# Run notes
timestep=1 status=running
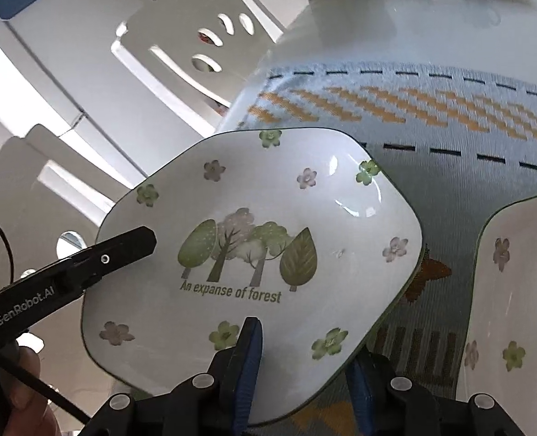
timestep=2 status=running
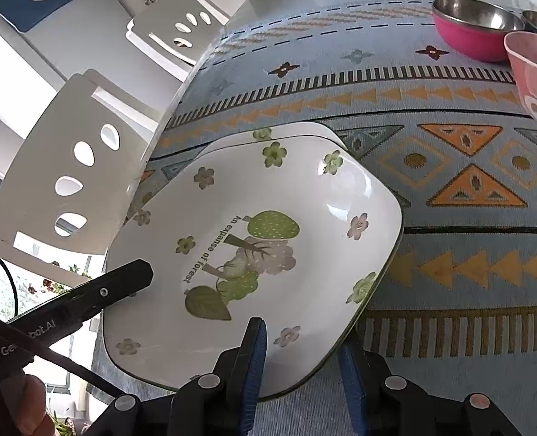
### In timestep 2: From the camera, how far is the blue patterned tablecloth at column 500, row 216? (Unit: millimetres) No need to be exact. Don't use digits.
one hundred fifty-six millimetres

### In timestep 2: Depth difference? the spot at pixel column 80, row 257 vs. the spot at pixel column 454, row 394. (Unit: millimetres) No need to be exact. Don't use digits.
two hundred seventy-three millimetres

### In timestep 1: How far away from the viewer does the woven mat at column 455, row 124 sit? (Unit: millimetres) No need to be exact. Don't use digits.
one hundred ninety-nine millimetres

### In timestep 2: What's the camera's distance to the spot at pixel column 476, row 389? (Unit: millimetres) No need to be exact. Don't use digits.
one hundred thirteen millimetres

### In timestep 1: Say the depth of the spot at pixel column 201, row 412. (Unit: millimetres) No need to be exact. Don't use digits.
sixty-four millimetres

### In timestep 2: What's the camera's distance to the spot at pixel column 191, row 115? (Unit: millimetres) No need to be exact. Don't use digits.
three hundred eighty-seven millimetres

